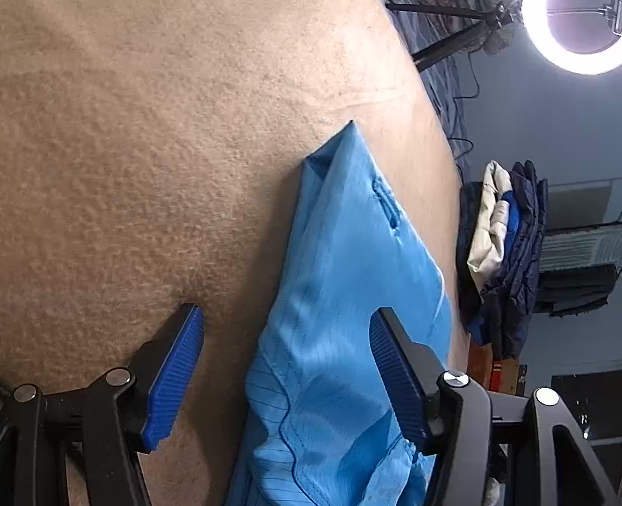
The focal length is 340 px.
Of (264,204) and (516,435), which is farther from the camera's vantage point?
(264,204)

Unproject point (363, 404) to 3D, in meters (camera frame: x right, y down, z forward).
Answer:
(0.029, 0.082, 0.168)

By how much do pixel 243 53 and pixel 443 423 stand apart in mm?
173

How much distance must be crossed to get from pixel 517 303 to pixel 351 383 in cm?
45.8

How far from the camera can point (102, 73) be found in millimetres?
87

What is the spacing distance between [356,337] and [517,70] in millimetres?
1858

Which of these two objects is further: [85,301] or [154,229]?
[154,229]

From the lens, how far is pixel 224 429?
131 mm

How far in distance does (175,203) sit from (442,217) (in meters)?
0.464

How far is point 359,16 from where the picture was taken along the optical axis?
0.936 ft

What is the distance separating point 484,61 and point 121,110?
1.836 meters

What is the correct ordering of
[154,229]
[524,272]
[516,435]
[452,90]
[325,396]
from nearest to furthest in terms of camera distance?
[516,435] < [154,229] < [325,396] < [524,272] < [452,90]

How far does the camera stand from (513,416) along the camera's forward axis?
0.070 meters

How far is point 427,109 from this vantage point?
0.475 metres

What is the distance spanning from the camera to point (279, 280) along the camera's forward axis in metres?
0.165

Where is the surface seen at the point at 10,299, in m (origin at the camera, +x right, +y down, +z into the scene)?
(-0.083, 0.015, 0.065)

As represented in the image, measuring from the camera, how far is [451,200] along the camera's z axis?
57.2 centimetres

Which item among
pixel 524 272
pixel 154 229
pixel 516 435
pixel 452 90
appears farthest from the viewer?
pixel 452 90

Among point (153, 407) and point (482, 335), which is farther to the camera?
point (482, 335)

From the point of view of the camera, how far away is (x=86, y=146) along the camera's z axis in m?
0.085

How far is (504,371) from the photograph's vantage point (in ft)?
6.284

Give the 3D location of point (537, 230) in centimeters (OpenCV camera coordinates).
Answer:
(43.1, -3.3, 53.1)

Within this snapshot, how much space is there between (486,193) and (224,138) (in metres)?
0.620
